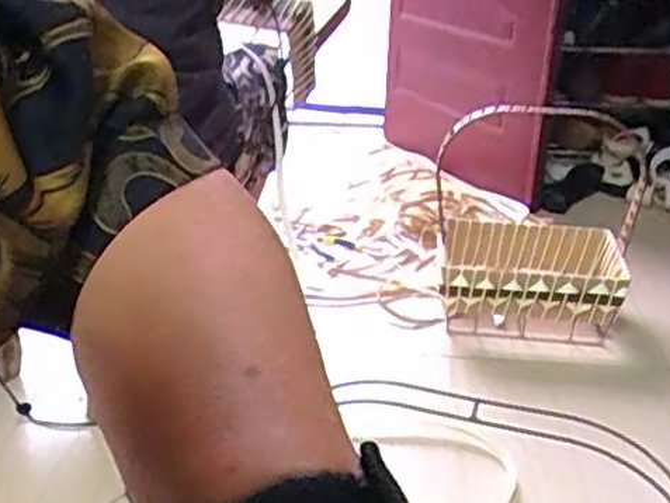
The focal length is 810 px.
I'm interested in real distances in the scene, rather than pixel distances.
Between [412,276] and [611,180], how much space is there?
79.3 cm

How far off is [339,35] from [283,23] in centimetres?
132.6

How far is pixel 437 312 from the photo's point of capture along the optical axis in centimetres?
156.9

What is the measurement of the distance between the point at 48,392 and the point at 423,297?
2.370 feet

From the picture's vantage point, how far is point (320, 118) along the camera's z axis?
2.49 meters

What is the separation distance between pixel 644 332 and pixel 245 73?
2.936 feet

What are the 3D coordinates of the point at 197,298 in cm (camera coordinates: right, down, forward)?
(-4.0, 1.4, 23.1)

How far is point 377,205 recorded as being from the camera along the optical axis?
2054 mm

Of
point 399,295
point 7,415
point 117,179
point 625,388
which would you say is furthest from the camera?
point 399,295

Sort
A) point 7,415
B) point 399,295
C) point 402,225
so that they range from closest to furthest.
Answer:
point 7,415 < point 399,295 < point 402,225

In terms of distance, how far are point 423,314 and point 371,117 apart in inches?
39.00

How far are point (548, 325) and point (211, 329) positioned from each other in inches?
53.44

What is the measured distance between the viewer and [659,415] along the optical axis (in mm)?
1419

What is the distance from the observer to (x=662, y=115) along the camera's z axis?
7.519ft

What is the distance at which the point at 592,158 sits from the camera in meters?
2.17

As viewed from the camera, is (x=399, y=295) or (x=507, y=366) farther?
(x=399, y=295)

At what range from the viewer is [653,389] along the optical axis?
147.2 centimetres

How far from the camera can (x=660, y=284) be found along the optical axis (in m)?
1.83

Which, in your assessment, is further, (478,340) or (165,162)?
(478,340)

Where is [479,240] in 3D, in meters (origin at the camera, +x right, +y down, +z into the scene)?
(0.300, -0.022, 1.687)

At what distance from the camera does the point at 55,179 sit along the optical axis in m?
0.24

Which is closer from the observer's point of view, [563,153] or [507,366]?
[507,366]

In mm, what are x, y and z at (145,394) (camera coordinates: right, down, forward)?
(-51, 39, 217)
